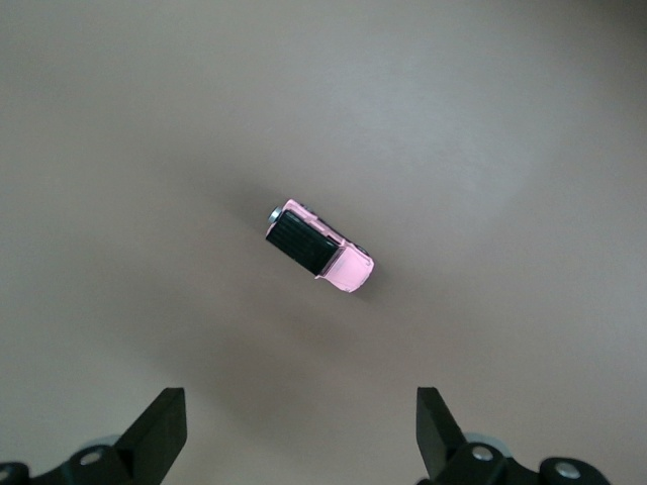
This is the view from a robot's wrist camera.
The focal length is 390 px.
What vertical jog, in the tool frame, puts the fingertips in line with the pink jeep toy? The up/down offset of the pink jeep toy from the tool axis, in the end effector's frame, is 2.1in up.
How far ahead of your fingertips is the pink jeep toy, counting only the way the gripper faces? The forward distance from the fingertips along the tool axis to the pink jeep toy is 10.4in.
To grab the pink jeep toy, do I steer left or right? In this image, the pink jeep toy sits on the gripper's left.
